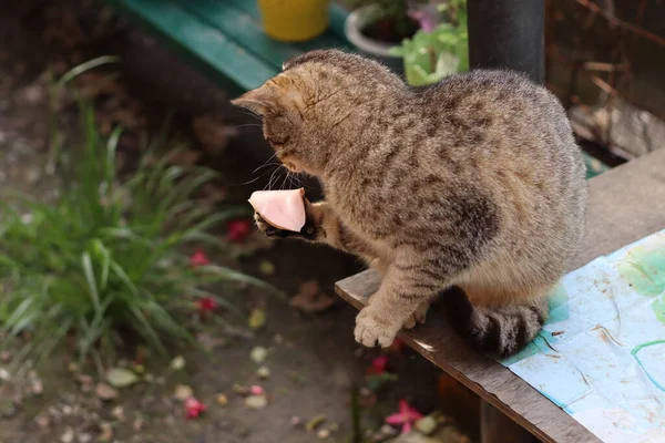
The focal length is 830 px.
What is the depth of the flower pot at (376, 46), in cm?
308.4
